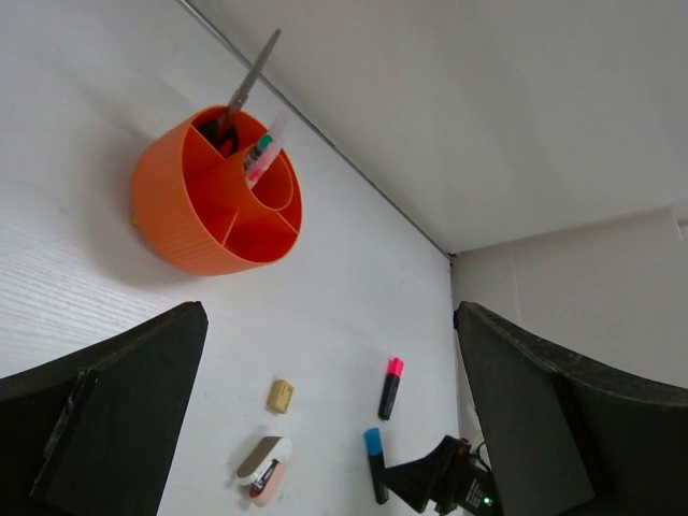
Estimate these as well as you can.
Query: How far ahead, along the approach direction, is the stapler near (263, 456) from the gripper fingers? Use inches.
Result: 1.4 inches
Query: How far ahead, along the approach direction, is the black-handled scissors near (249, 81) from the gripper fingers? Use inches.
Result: 10.6 inches
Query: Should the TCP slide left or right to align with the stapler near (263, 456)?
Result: left
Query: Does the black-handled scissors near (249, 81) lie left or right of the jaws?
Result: left
